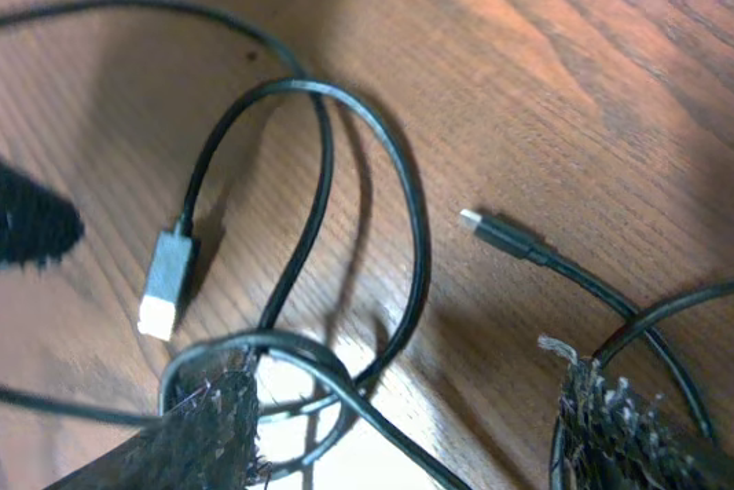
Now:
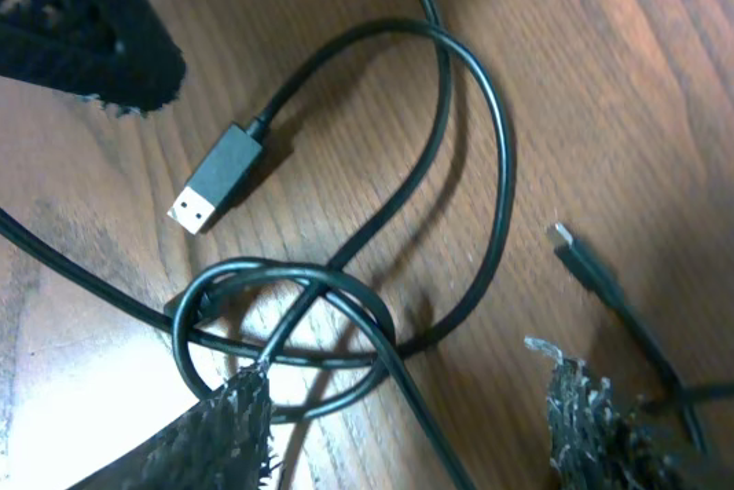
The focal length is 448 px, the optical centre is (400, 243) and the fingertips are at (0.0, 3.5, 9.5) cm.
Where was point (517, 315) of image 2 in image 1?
[463, 304]
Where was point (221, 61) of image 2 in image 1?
[145, 177]
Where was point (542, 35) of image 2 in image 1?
[402, 40]
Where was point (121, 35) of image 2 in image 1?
[2, 209]
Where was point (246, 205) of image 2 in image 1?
[202, 293]
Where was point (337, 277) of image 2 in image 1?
[270, 334]
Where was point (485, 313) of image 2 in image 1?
[432, 311]
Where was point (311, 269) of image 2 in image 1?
[250, 334]
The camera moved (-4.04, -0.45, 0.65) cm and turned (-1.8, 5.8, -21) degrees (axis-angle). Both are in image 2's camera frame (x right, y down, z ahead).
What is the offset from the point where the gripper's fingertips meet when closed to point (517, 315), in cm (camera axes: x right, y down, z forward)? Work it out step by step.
In image 1: (463, 304)
Lens distortion: small
With the camera's turn undone = (463, 304) rotated by (1.8, -5.8, 21) degrees = (395, 300)
Disparity in x = 395 - 517 = -122 px
Pixels from centre = 395 - 400 = -5 px
Depth = (focal length * move right - pixels from centre * move ahead) / disparity = (448 * (-4.04) - (-5) * 0.65) / (-122) = (-1809.92 - (-3.25)) / (-122) = -1806.67 / (-122) = 14.8 cm
Right of the camera = (x - centre x) * depth / focal length = (517 - 400) * 14.8 / 448 = 3.9 cm
Down from the camera = (y - centre y) * depth / focal length = (315 - 243) * 14.8 / 448 = 2.4 cm
From the fingertips = (right, down, depth) - fingertips = (3.9, 2.4, 14.8) - (0.0, 3.5, 9.5) = (3.9, -1.1, 5.3) cm
Would the fingertips close on that exact spot? no
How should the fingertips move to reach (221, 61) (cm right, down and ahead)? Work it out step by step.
In image 1: (145, 177)
Lens distortion: small
With the camera's turn undone = (145, 177) rotated by (1.8, -5.8, 21) degrees = (127, 56)
Disparity in x = 127 - 221 = -94 px
Pixels from centre = 127 - 400 = -273 px
Depth = (focal length * move right - pixels from centre * move ahead) / disparity = (448 * (-4.04) - (-273) * 0.65) / (-94) = (-1809.92 - (-177.45)) / (-94) = -1632.47 / (-94) = 17.4 cm
Right of the camera = (x - centre x) * depth / focal length = (221 - 400) * 17.4 / 448 = -7.0 cm
Down from the camera = (y - centre y) * depth / focal length = (61 - 243) * 17.4 / 448 = -7.1 cm
From the fingertips = (right, down, depth) - fingertips = (-7.0, -7.1, 17.4) - (0.0, 3.5, 9.5) = (-7.0, -10.6, 7.9) cm
Would the fingertips close on that exact spot? no
